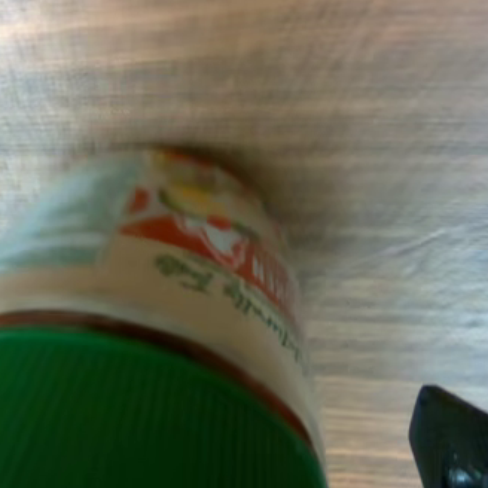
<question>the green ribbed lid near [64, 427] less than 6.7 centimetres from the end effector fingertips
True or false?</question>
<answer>True</answer>
